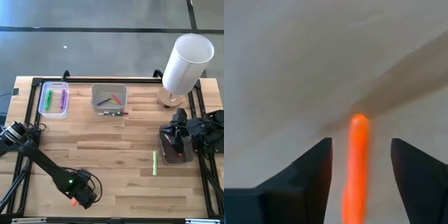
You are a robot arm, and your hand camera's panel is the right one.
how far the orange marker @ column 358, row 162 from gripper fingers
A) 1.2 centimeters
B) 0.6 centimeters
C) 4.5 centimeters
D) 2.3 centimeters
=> D
